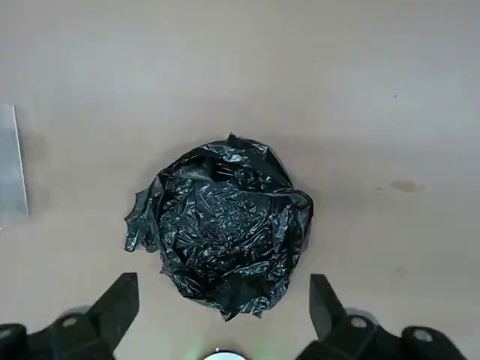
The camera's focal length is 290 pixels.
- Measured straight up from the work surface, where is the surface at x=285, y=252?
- roughly 1.2 inches
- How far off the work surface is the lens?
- roughly 23.4 inches
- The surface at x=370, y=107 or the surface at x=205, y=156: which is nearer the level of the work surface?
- the surface at x=370, y=107
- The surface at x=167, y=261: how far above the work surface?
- roughly 1.3 inches
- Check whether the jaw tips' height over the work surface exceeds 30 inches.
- no
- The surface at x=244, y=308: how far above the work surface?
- roughly 3.0 inches
